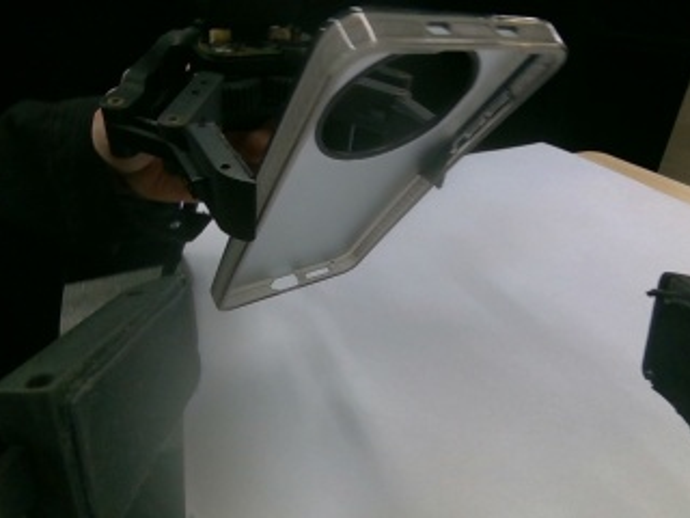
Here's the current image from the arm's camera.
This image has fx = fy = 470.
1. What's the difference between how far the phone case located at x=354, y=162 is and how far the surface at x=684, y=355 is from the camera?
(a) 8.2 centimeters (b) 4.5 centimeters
(a)
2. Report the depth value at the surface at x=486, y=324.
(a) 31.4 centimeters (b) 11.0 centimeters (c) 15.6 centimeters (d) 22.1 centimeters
(a)
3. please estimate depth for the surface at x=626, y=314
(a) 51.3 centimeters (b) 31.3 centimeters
(b)
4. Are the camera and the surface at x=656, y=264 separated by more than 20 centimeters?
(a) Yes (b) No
(a)
